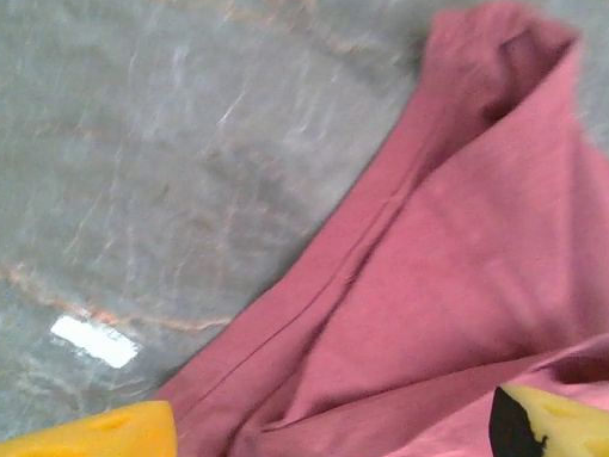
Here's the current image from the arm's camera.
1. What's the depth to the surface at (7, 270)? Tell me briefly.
About 18.4 centimetres from the camera.
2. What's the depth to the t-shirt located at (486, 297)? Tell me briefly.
About 20.9 centimetres from the camera.
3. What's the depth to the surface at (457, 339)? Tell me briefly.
About 20.9 centimetres from the camera.
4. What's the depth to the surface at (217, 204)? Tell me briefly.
About 19.1 centimetres from the camera.
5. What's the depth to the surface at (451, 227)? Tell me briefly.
About 20.3 centimetres from the camera.
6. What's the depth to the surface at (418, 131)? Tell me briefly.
About 19.7 centimetres from the camera.
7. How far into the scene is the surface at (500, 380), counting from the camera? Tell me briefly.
Roughly 18.8 centimetres from the viewpoint.
